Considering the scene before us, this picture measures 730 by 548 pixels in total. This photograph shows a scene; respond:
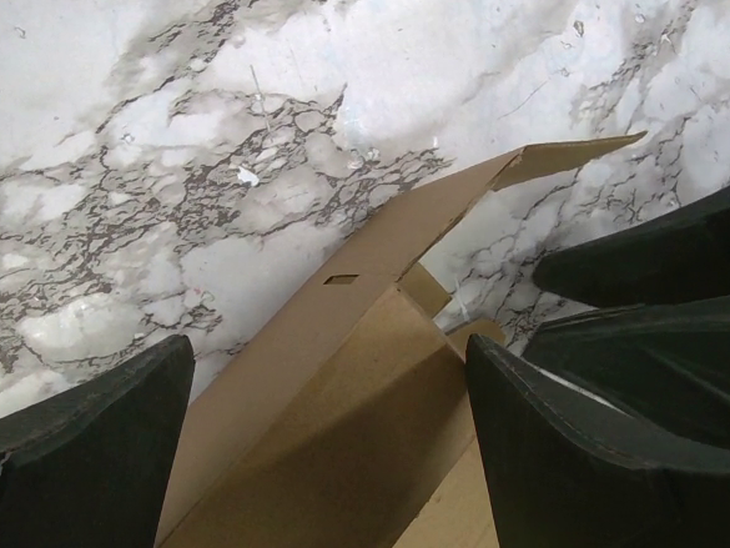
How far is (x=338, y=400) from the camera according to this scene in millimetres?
134

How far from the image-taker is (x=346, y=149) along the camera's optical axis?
0.23 meters

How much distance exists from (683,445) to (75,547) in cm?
9.3

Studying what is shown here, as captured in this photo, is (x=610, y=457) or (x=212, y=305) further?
(x=212, y=305)

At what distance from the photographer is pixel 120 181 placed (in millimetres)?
199

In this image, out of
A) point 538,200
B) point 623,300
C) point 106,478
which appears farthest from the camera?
point 538,200

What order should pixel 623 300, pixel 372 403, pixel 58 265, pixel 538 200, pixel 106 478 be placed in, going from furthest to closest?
pixel 538 200 → pixel 623 300 → pixel 58 265 → pixel 372 403 → pixel 106 478

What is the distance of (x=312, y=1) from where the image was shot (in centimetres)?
22.5

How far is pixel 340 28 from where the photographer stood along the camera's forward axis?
9.03 inches

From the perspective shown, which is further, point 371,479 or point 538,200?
point 538,200

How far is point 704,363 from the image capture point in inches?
6.39

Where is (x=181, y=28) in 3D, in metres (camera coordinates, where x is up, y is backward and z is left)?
(0.095, -0.207, 0.071)

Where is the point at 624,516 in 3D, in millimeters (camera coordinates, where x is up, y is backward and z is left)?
(-29, -65, -31)

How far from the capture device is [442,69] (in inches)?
9.68

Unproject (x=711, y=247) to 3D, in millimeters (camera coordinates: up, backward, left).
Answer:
(9, -196, -125)

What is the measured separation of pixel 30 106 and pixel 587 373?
0.21 meters

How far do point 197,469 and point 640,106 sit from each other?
0.28 m

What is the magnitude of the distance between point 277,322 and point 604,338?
11.3 cm

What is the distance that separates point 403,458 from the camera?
141 millimetres

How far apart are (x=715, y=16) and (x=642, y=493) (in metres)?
0.34

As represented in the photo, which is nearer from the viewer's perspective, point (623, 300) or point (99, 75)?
point (99, 75)

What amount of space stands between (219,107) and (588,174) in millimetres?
181

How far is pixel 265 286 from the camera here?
0.22 metres
